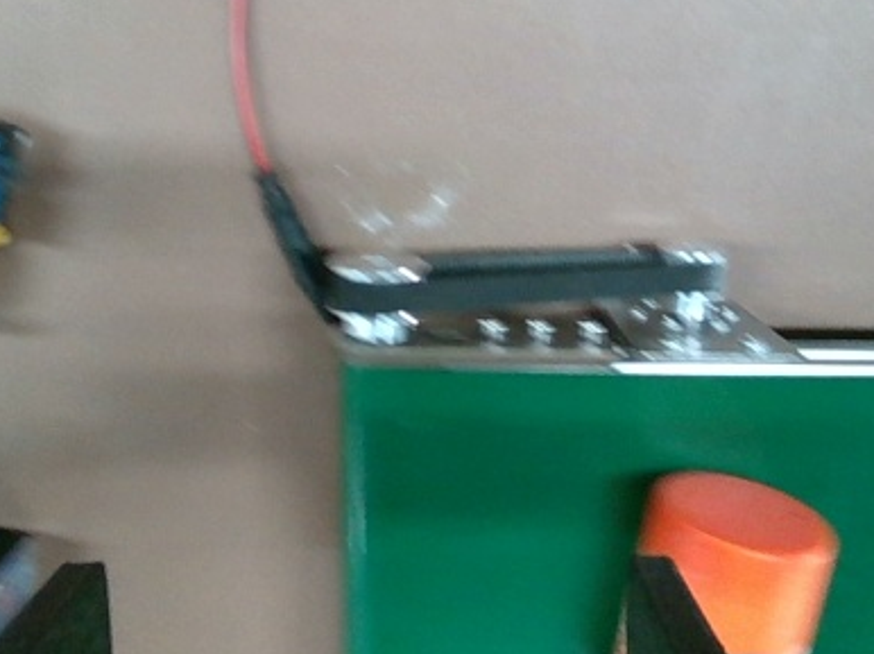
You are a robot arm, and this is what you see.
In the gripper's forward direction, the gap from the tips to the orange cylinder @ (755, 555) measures 6.7cm.
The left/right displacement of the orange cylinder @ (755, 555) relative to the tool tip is 9.7cm right.
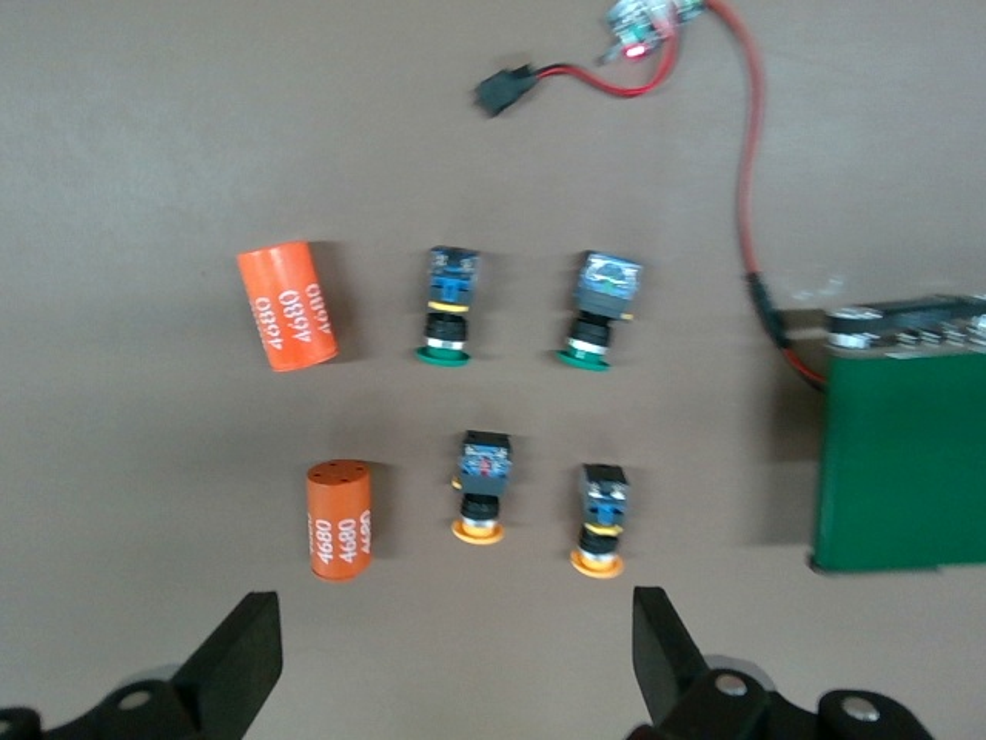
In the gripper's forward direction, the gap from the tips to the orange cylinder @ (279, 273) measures 23.0cm.
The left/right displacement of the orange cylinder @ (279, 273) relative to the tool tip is 13.1cm left.
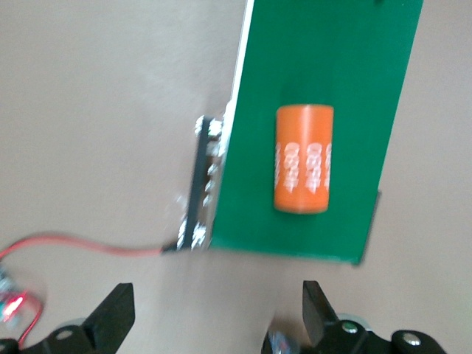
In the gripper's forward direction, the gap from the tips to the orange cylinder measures 7.2cm.
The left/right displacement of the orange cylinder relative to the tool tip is 6.3cm right.
